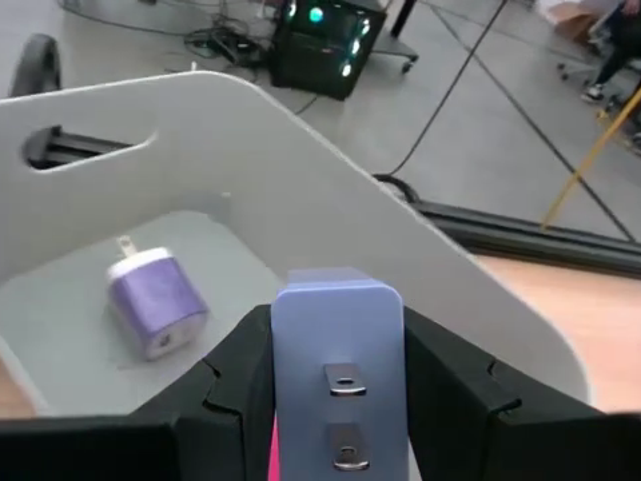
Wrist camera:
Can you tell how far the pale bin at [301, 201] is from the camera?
It's 21.0 centimeters away.
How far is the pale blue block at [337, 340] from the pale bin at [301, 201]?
Somewhere around 12.5 centimeters.
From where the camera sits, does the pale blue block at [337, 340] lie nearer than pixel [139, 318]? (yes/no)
Yes
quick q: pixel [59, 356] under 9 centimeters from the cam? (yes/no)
No
